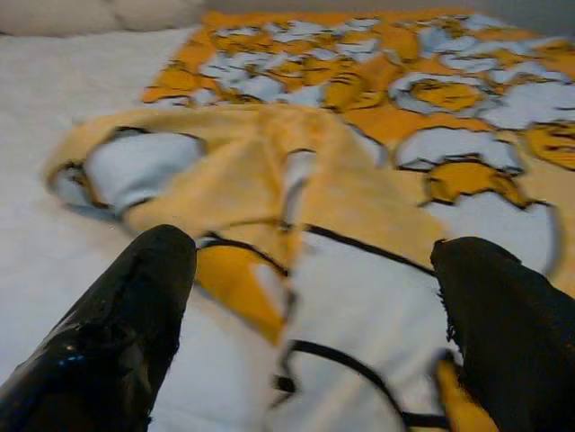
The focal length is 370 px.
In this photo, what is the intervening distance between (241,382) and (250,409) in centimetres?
1.8

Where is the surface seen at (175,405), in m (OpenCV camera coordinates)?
(-0.074, 0.130, 0.244)

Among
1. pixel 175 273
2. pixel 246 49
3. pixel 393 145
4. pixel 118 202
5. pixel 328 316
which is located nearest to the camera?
pixel 175 273

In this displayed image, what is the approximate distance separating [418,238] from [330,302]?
0.295 ft

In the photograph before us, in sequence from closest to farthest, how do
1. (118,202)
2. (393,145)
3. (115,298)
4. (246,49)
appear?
(115,298) → (118,202) → (393,145) → (246,49)

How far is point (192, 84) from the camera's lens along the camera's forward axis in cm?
67.6

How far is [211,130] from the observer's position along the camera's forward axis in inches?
14.99

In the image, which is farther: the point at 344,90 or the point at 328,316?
the point at 344,90

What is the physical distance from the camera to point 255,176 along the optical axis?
0.324m

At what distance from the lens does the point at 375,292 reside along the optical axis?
0.713 feet

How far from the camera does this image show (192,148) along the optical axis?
34.9 cm

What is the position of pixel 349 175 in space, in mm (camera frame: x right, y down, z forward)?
(52, -30, 297)

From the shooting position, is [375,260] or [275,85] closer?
[375,260]

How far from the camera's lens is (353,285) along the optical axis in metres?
0.220

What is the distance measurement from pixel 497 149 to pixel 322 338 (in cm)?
35.1

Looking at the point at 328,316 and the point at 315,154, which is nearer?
the point at 328,316

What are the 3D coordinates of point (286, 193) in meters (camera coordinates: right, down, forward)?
(0.000, -0.015, 0.298)

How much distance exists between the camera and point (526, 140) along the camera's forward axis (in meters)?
0.445

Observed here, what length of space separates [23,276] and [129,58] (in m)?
0.708

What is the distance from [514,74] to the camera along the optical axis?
640mm

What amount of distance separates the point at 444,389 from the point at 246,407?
0.122 meters

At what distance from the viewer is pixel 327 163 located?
306mm

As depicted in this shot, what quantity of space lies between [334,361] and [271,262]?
0.286 feet
